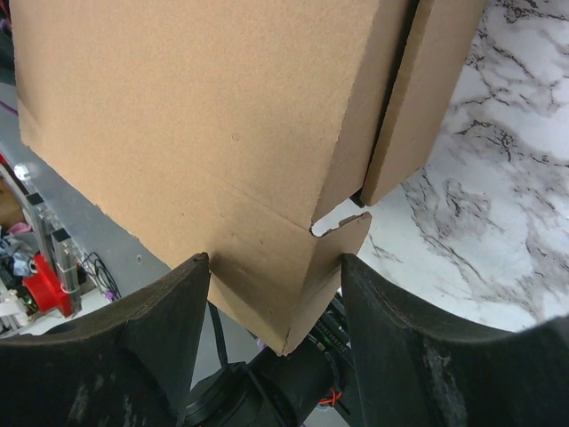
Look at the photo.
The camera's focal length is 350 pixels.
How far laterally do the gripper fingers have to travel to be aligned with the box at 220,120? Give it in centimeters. left 1.7 cm
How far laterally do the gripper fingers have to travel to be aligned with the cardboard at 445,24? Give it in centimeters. right 5.7 cm
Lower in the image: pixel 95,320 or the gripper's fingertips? pixel 95,320
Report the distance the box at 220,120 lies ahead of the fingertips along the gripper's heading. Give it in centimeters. 2.2 cm
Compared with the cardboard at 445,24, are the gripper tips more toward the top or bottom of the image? bottom
